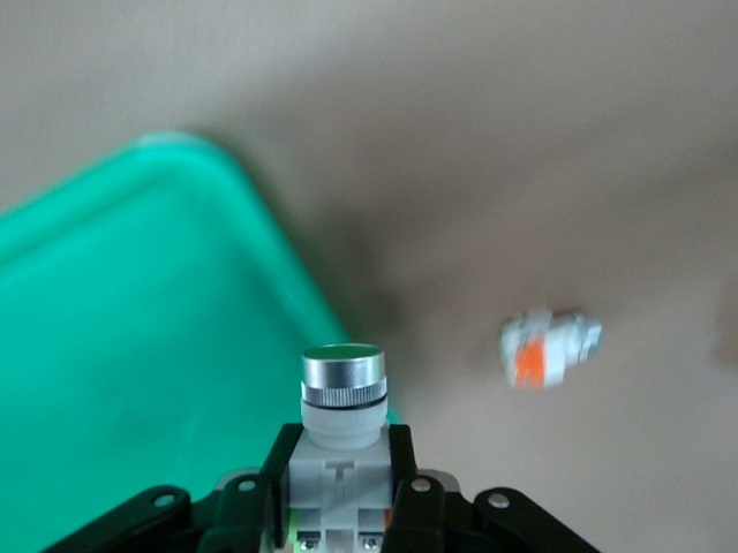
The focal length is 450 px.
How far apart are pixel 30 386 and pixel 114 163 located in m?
0.169

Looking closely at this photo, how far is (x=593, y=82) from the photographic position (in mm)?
252

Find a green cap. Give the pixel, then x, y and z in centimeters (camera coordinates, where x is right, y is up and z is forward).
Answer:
(344,387), at (-0.8, -3.1, 13.0)

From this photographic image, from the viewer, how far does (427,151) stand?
0.257 m

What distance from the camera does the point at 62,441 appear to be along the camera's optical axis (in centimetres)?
31.0

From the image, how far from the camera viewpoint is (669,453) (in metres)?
0.411

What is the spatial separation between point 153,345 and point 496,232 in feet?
0.763

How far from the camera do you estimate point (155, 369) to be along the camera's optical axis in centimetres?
29.5

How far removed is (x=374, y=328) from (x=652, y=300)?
209mm

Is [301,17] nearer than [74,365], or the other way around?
[301,17]

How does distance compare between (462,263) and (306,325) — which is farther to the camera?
(462,263)

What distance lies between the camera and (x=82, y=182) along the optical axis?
0.227m

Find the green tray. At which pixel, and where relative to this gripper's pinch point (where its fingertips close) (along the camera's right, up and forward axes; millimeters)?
(138, 334), offset (-138, 28, 118)

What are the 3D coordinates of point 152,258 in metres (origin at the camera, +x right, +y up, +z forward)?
(-0.129, 0.013, 0.262)

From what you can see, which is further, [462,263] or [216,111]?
[462,263]

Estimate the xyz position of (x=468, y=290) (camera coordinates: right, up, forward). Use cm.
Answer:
(6.5, -0.6, 30.5)

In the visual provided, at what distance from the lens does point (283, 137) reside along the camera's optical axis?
24.3 cm

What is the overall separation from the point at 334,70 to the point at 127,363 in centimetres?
22.4

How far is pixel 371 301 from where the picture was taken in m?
0.297
